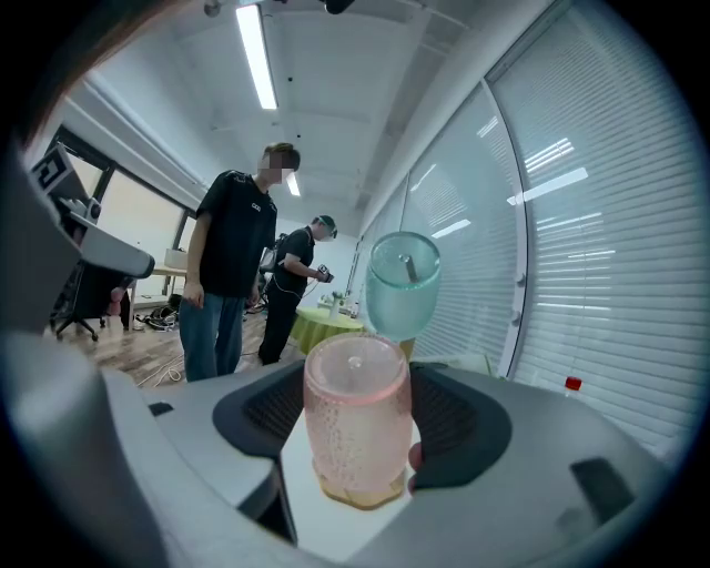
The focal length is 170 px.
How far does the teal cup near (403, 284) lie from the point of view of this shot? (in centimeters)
roughly 11.6cm
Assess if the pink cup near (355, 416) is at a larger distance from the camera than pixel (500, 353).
no
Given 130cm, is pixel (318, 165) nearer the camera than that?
no
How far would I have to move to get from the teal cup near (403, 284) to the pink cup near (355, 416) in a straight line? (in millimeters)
roughly 87mm
